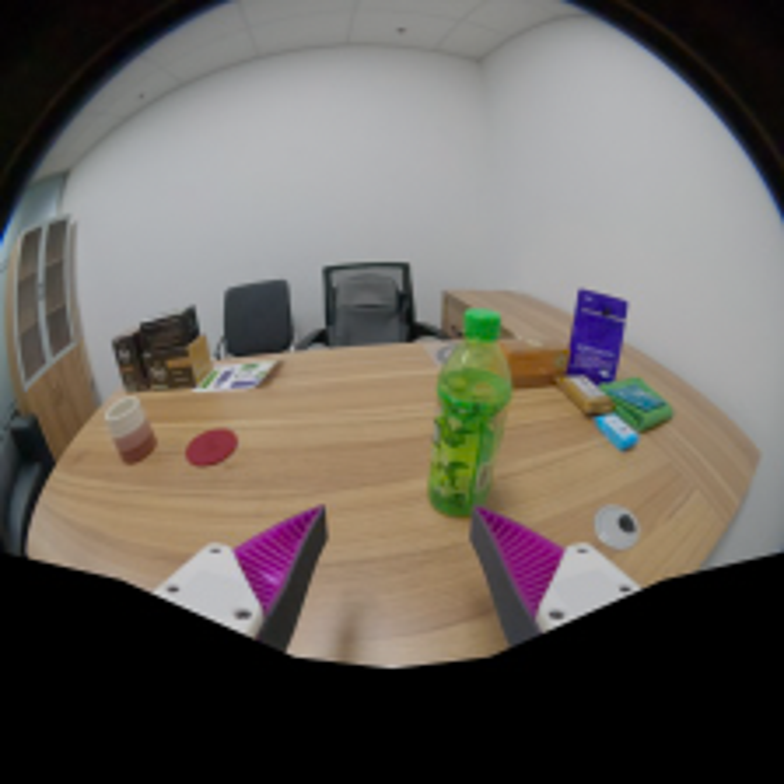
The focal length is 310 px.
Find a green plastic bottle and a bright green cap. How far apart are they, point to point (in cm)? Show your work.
Green plastic bottle: at (474, 386), depth ≈ 20.5 cm
Bright green cap: at (481, 323), depth ≈ 19.6 cm
Difference in the image plane ≈ 4.2 cm
Depth difference = 20.5 - 19.6 = 0.9 cm
Straight-line distance = sqrt(difference in the image plane^2 + depth difference^2) = sqrt(4.2^2 + 0.9^2) = 4.3 cm
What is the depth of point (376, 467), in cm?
32.6
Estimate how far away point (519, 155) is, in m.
1.27
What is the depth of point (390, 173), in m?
1.63
